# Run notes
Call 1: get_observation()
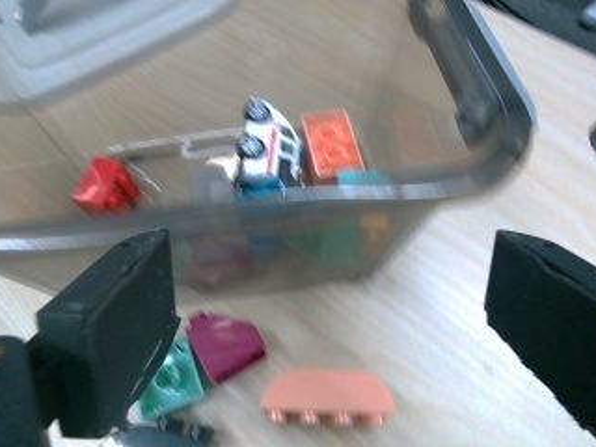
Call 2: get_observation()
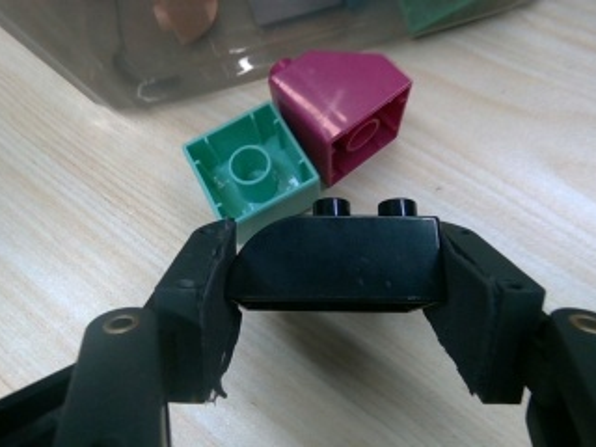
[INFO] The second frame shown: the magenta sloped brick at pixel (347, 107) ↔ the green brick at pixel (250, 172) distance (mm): 37
